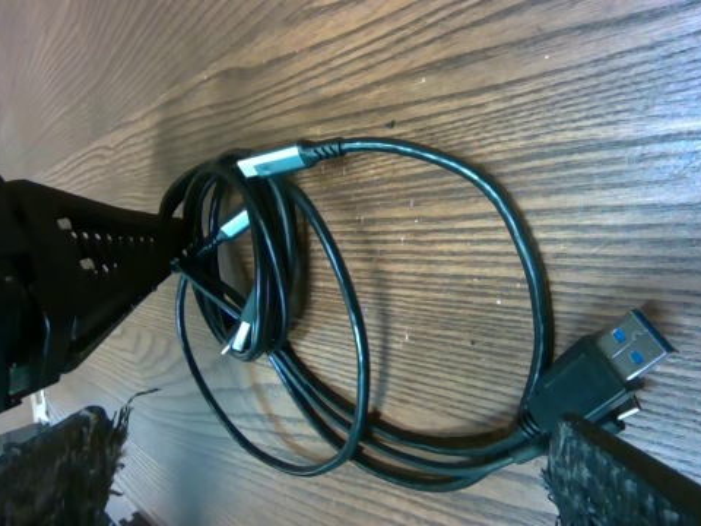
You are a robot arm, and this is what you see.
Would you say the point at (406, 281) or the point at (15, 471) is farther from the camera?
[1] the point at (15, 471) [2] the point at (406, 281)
[2] the point at (406, 281)
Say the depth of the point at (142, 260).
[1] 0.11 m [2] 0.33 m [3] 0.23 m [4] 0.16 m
[3] 0.23 m
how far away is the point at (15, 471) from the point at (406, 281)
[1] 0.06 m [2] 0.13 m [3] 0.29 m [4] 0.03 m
[2] 0.13 m
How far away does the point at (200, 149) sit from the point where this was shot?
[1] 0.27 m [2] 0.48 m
[1] 0.27 m
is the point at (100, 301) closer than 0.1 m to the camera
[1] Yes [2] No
[2] No
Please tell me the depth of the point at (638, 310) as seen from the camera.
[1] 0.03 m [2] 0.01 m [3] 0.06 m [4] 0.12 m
[4] 0.12 m
